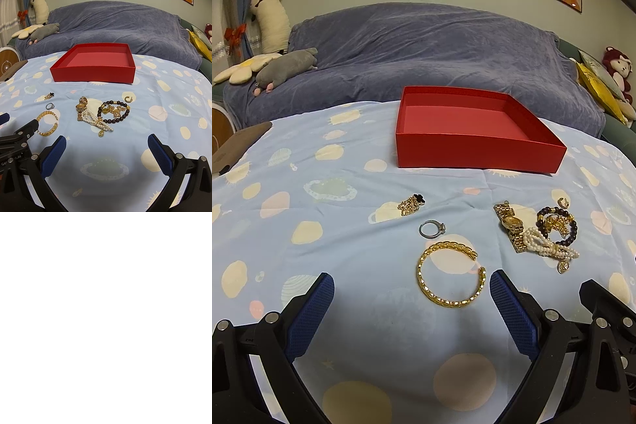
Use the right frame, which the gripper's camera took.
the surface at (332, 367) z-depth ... 103 mm
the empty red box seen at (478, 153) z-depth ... 240 mm
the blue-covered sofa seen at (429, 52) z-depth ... 910 mm
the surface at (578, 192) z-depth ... 248 mm
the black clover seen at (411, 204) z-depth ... 212 mm
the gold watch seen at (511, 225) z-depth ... 189 mm
